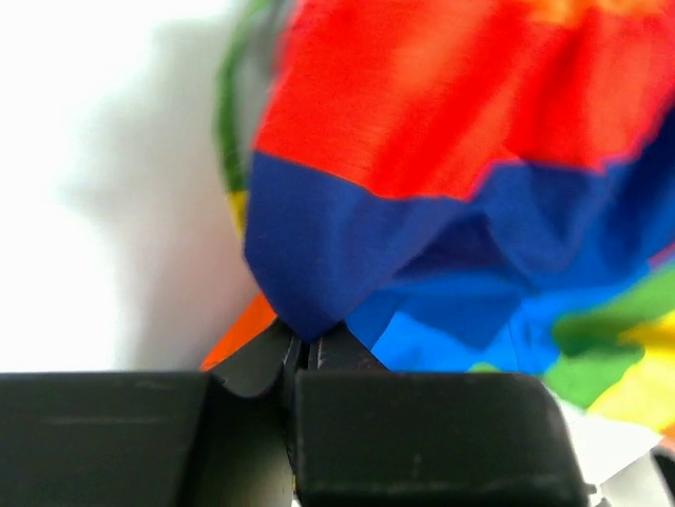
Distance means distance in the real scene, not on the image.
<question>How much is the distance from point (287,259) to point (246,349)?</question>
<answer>approx. 3 centimeters</answer>
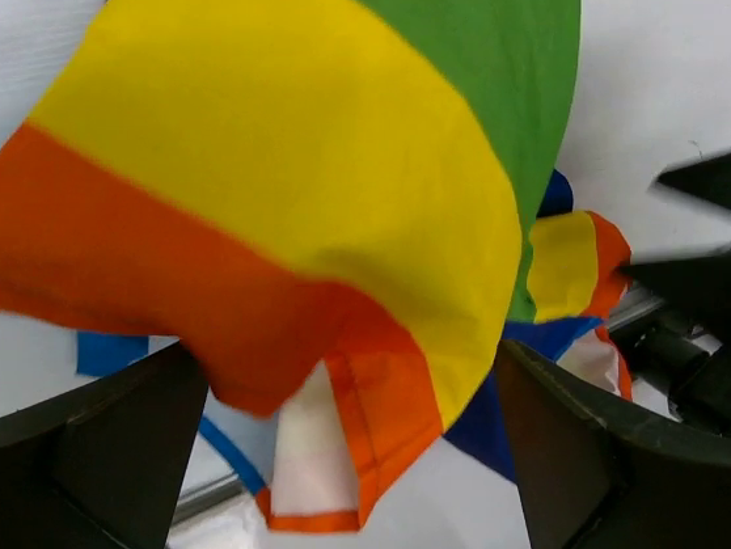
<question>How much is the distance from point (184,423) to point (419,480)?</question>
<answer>approx. 39 centimeters</answer>
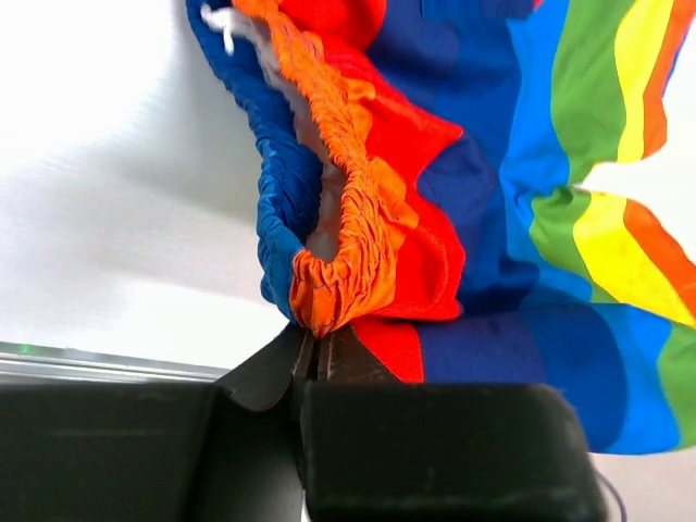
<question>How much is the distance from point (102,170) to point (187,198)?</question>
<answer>approx. 6 centimeters</answer>
